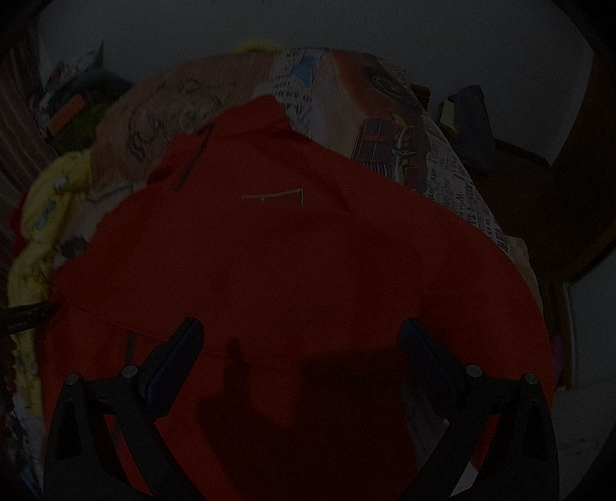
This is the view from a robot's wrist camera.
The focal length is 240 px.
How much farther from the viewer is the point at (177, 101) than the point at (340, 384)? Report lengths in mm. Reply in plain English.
It's 250 mm deeper.
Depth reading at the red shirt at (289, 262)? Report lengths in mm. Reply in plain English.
I'd estimate 167 mm.
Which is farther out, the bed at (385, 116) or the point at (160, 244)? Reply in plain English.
The bed at (385, 116), it's more distant.
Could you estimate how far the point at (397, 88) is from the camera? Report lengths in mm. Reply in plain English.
Somewhere near 387 mm.
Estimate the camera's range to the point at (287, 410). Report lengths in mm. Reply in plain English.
Estimated at 117 mm.
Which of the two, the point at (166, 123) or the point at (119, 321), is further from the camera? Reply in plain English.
Looks like the point at (166, 123).
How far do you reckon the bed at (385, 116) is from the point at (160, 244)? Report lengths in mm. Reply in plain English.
Around 381 mm.
